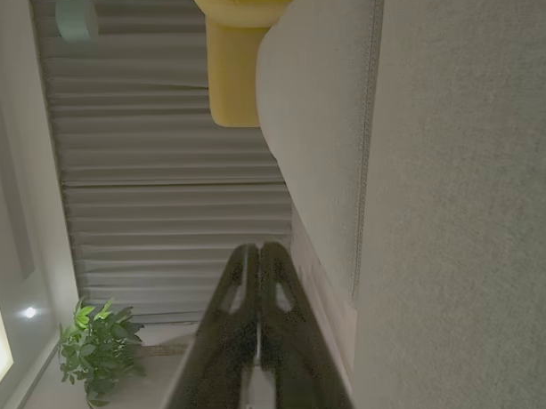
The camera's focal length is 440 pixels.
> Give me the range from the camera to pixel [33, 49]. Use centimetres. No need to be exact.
331
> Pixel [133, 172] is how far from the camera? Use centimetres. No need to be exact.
376
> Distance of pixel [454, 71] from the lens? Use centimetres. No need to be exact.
24
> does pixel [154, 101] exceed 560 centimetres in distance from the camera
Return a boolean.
false
